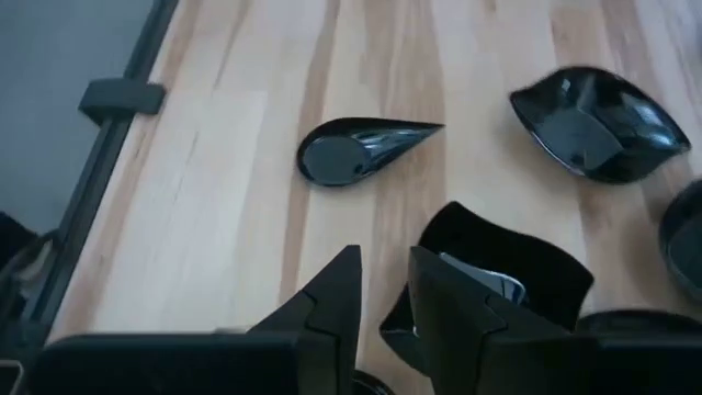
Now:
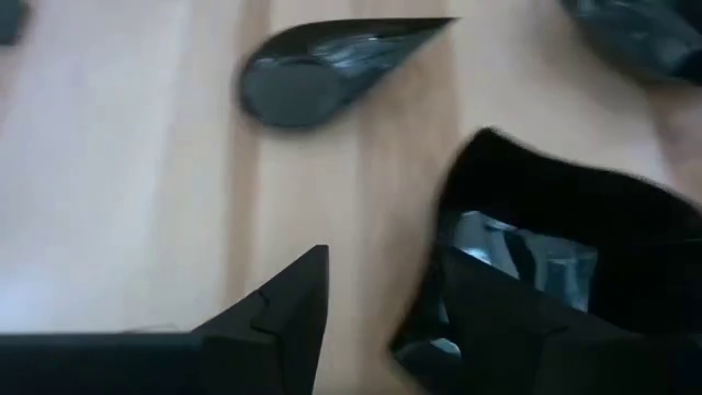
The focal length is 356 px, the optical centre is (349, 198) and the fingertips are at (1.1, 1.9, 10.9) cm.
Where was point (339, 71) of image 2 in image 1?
[367, 151]
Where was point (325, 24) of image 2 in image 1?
[360, 119]
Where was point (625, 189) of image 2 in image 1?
[534, 247]
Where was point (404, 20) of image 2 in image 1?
[413, 122]
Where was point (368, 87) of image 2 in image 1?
[384, 164]
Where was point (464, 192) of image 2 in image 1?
[438, 240]
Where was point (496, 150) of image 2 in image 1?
[460, 215]
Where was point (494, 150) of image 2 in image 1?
[458, 215]
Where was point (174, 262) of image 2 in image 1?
[248, 269]
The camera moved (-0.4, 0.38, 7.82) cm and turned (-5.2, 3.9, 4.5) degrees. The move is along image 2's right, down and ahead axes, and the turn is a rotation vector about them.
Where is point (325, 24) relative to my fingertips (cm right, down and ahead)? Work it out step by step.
Match in image 1: (360, 119)
Lens distortion: small
Corrected for the turn = (360, 119) rotated by (5.2, -3.9, -4.5) degrees = (328, 85)
Disparity in y = 85 − 24 = 61 px
Pixels from centre = 85 − 198 = -113 px
Depth = (focal length × move down − pixels from centre × move ahead) / disparity = (356 × 0.38 − (-113) × 7.82) / 61 = (135.28 − (-883.66)) / 61 = 1018.94 / 61 = 16.7 cm
Right of the camera = (x − centre x) × depth / focal length = (325 − 349) × 16.7 / 356 = -1.1 cm
Down from the camera = (y − centre y) × depth / focal length = (24 − 198) × 16.7 / 356 = -8.2 cm
From the fingertips = (right, down, depth) − fingertips = (-1.1, -8.2, 16.7) − (1.1, 1.9, 10.9) = (-2.2, -10.1, 5.8) cm
Between the fingers? no
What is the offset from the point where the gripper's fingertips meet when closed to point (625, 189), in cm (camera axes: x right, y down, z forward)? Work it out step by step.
Match in image 1: (534, 247)
Lens distortion: small
Corrected for the turn = (534, 247) rotated by (5.2, -3.9, -4.5) degrees = (505, 200)
Disparity in x = 505 − 625 = -120 px
Pixels from centre = 505 − 349 = 156 px
Depth = (focal length × move right − pixels from centre × move ahead) / disparity = (356 × (-0.4) − 156 × 7.82) / (-120) = (-142.4 − 1219.92) / (-120) = -1362.32 / (-120) = 11.4 cm
Right of the camera = (x − centre x) × depth / focal length = (625 − 349) × 11.4 / 356 = 8.8 cm
Down from the camera = (y − centre y) × depth / focal length = (189 − 198) × 11.4 / 356 = -0.3 cm
From the fingertips = (right, down, depth) − fingertips = (8.8, -0.3, 11.4) − (1.1, 1.9, 10.9) = (7.7, -2.2, 0.5) cm
Between the fingers? no
